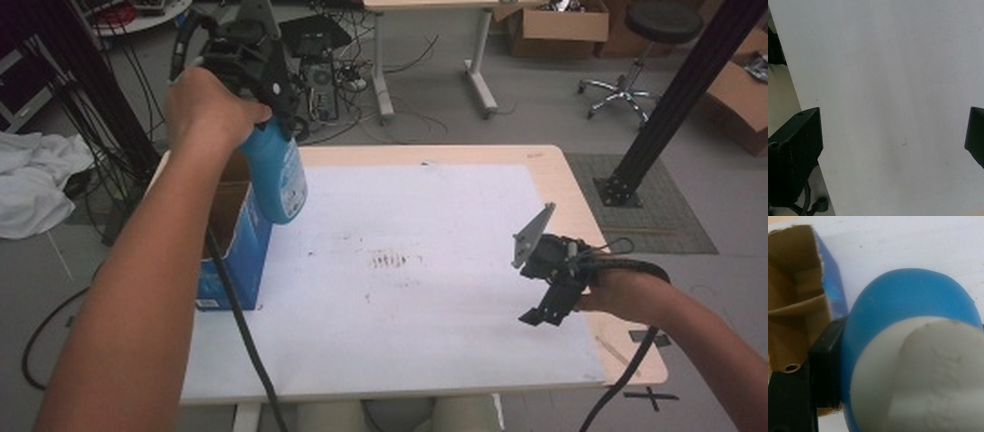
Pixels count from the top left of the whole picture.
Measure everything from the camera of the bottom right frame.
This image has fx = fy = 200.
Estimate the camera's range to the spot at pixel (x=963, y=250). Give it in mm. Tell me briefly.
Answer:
The spot at pixel (x=963, y=250) sits about 410 millimeters away.
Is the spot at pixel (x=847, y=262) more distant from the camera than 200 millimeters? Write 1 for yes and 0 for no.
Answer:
1
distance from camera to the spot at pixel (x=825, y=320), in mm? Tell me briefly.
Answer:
It's 416 millimeters away.
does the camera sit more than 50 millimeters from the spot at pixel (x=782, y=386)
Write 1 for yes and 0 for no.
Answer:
1
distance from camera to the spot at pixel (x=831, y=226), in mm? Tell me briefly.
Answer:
The camera is 422 millimeters from the spot at pixel (x=831, y=226).
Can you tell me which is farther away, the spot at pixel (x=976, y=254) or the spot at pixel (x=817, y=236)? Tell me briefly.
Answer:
The spot at pixel (x=976, y=254), by depth.
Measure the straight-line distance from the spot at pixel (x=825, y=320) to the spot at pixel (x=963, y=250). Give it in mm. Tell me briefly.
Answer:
329 millimeters
